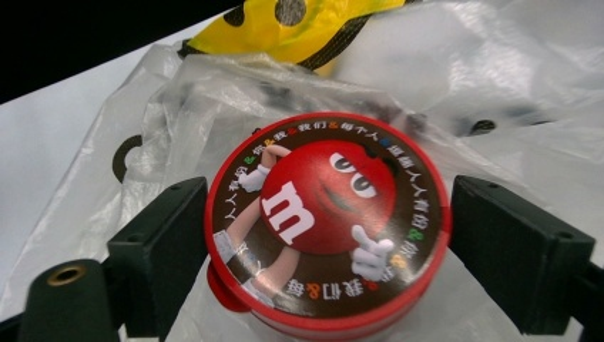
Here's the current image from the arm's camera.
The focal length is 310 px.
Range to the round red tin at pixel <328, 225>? 76 millimetres
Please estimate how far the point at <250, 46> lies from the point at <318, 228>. 80 millimetres
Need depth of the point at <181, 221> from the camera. 69 millimetres
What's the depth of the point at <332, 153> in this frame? 82 millimetres
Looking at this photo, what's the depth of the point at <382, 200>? 79 millimetres
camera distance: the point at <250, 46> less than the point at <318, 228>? nope
